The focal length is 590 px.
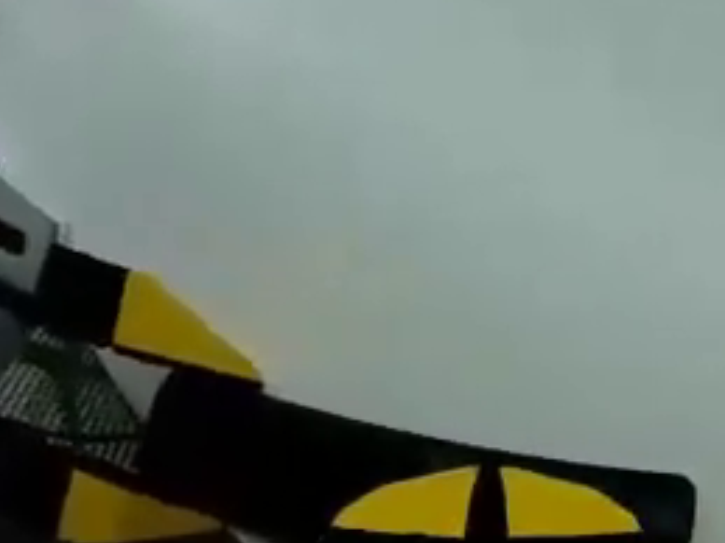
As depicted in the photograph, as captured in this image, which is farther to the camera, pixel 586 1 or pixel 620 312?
pixel 586 1

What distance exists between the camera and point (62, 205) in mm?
262

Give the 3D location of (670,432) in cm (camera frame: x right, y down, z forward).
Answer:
(7.3, 4.2, 12.8)

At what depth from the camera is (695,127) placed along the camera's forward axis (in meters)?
0.154

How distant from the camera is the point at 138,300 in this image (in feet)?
0.510

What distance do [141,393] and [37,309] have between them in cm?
5.8

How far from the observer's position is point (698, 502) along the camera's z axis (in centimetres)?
11.8

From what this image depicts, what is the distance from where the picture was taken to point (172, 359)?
0.155m

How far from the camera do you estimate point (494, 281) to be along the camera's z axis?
0.163 metres

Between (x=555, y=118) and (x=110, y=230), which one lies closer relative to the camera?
(x=555, y=118)

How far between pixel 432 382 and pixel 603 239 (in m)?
0.062

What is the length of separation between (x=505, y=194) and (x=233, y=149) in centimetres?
11.2

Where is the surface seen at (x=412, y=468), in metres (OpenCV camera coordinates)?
(0.011, 0.048, 0.137)

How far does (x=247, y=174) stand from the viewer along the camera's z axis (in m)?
0.218

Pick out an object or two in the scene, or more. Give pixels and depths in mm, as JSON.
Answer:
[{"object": "dark remote", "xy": [281, 463], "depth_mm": 156}]

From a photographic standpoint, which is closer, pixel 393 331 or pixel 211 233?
pixel 393 331

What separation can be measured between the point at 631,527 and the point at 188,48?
27.5cm

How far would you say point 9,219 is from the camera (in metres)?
0.139
